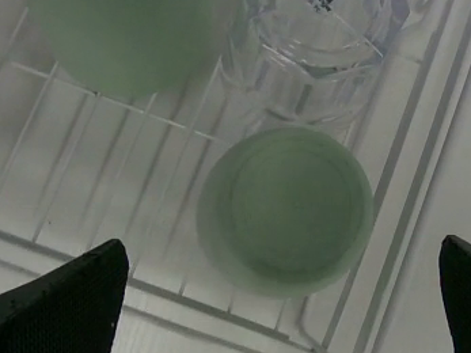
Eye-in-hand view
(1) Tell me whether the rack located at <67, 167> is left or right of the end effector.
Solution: left
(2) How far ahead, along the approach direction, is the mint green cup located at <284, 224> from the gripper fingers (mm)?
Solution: around 22 millimetres
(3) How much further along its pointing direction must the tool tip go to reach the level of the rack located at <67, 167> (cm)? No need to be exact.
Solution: around 13 centimetres
